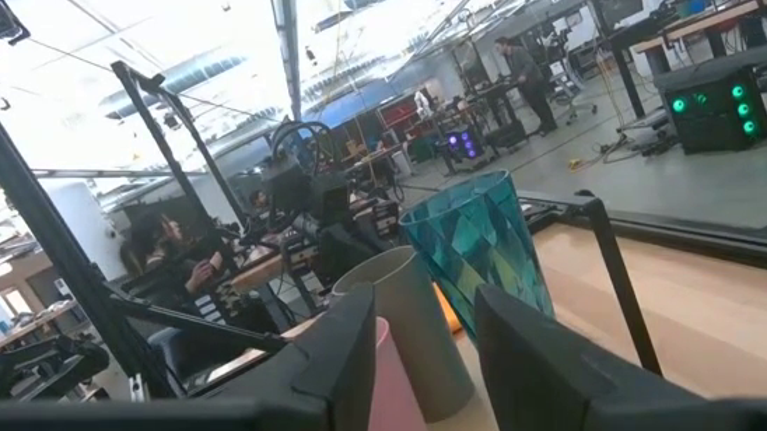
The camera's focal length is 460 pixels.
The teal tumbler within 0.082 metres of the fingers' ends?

nope

